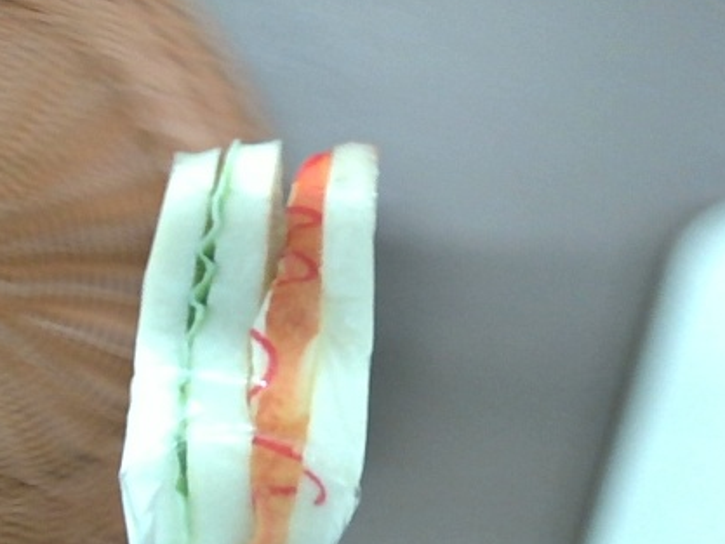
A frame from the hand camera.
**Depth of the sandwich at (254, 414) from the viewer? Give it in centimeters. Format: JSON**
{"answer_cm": 11.9}

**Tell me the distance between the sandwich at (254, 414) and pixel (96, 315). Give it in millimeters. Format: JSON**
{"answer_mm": 190}

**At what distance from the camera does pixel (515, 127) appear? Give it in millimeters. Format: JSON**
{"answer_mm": 294}

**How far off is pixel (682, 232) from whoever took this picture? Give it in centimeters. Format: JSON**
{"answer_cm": 30.7}

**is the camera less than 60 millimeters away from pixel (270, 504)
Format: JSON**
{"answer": false}

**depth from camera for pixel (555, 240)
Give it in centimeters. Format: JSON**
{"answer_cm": 30.4}

